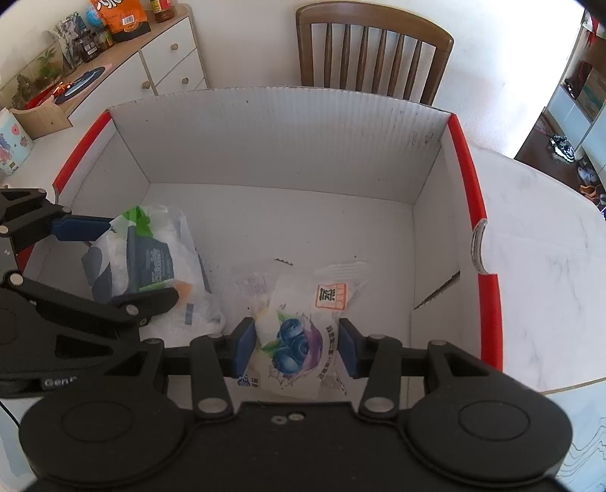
Along the camera's optical axis, how much farther is point (128, 130) than point (450, 390), in cm?
Answer: 14.0 centimeters
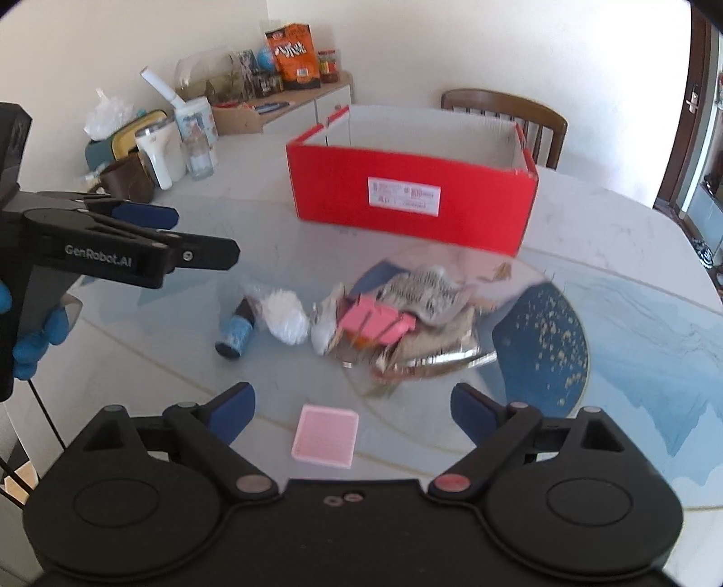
Along the camera's optical axis, how much farther is point (396, 50) than point (247, 115), in cm?
Answer: 23.4 centimeters
